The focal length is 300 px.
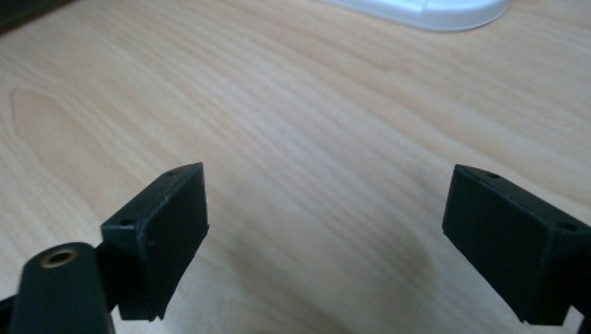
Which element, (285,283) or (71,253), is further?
(285,283)

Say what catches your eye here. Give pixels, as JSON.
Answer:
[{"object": "white lid", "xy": [424, 10]}]

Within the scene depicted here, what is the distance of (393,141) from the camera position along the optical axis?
0.13m

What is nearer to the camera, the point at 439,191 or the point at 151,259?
the point at 151,259

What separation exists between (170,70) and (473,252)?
6.14 inches

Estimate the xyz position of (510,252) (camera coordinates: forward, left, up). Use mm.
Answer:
(67, -48, -19)

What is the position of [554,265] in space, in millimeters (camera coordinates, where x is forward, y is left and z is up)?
(59, -50, -19)

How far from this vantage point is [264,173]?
0.13 meters

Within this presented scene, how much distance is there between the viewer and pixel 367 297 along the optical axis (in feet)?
0.34

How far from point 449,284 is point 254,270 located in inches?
2.68

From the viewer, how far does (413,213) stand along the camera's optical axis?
0.380ft

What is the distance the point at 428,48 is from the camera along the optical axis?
157 millimetres

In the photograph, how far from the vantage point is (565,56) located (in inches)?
5.90

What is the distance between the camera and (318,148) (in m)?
0.13

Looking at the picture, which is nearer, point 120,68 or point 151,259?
point 151,259

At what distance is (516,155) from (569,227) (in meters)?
0.08

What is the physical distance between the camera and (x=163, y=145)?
13.7 cm

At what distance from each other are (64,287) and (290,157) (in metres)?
0.09
